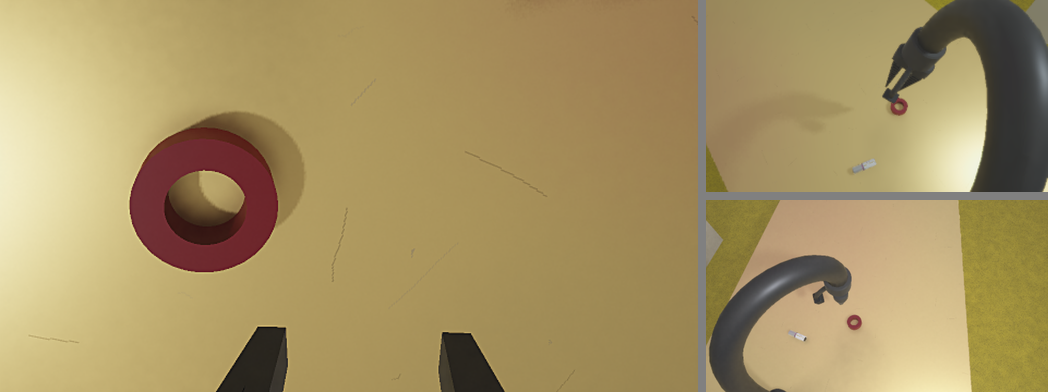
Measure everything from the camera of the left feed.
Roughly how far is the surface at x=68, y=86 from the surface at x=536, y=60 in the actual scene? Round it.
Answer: The direct distance between the surface at x=68, y=86 and the surface at x=536, y=60 works out to 8 in.
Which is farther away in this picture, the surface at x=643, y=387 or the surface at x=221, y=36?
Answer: Of the surface at x=643, y=387 and the surface at x=221, y=36, the more remote from the camera is the surface at x=643, y=387.
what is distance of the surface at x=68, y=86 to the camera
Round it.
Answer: The range from the camera to the surface at x=68, y=86 is 8 in.
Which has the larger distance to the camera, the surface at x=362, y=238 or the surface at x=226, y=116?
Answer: In terms of distance to the camera, between the surface at x=362, y=238 and the surface at x=226, y=116 the larger belongs to the surface at x=362, y=238.
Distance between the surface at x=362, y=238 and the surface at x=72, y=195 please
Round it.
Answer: The 3D distance between the surface at x=362, y=238 and the surface at x=72, y=195 comes to 5 in.
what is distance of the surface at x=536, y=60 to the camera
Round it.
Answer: Along the camera's viewing axis, the surface at x=536, y=60 is 9 in out.
